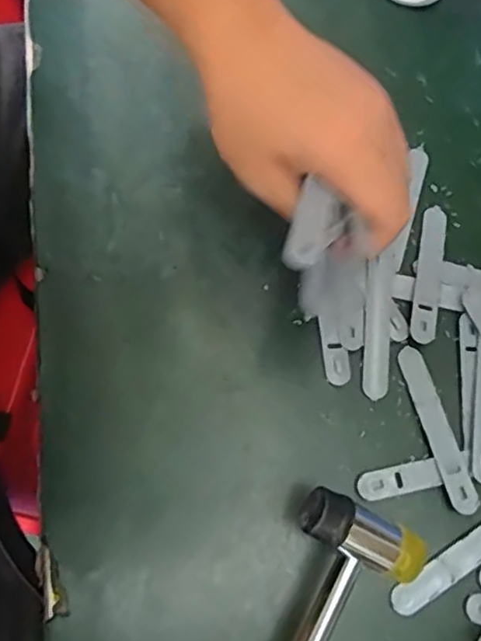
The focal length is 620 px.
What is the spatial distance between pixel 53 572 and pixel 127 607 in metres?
0.043

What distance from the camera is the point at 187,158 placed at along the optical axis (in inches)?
16.35

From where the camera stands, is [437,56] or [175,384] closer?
[175,384]

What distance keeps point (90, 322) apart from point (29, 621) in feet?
0.695

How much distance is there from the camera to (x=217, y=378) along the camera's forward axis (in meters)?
0.374

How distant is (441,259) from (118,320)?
0.681ft

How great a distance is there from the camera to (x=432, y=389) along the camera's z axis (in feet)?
1.216

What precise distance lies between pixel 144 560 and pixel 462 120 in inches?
13.92

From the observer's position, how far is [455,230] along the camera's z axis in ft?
1.330

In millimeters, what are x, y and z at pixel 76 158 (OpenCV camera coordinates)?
(-109, -109, 410)

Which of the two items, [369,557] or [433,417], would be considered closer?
[369,557]

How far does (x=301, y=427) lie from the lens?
365 millimetres

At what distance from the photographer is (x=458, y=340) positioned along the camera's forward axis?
381 millimetres

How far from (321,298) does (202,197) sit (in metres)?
0.103

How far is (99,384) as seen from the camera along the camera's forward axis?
1.198ft

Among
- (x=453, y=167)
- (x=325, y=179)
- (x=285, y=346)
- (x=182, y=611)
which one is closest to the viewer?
(x=325, y=179)

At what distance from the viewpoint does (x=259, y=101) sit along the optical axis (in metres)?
0.300

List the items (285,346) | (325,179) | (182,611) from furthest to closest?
(285,346), (182,611), (325,179)

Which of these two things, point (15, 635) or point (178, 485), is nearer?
point (178, 485)

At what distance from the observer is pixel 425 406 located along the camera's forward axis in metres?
0.368

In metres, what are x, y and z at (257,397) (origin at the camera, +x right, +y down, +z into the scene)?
(0.010, 0.045, 0.371)

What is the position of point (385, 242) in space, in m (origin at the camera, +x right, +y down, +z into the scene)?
(0.072, -0.040, 0.308)

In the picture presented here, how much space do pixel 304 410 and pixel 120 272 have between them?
14.1 centimetres
